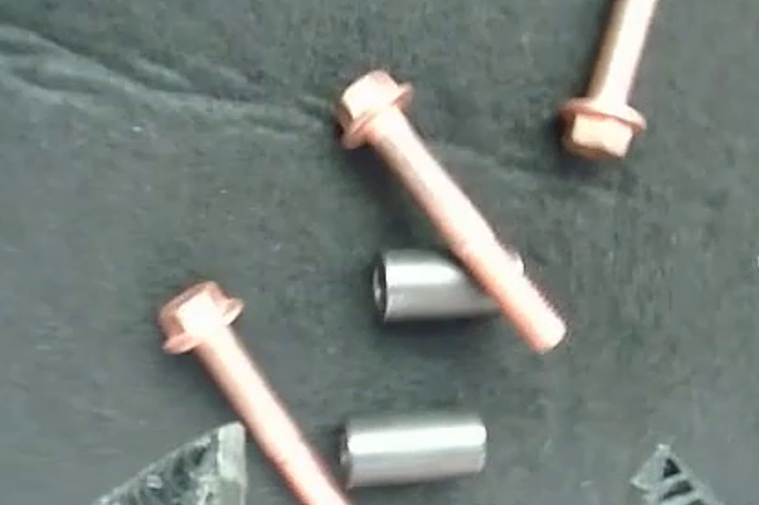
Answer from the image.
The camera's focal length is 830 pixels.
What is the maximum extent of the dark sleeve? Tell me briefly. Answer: The span of the dark sleeve along its longest direction is 36 millimeters.
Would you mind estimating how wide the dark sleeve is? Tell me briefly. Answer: The dark sleeve has a width of 16 millimeters.
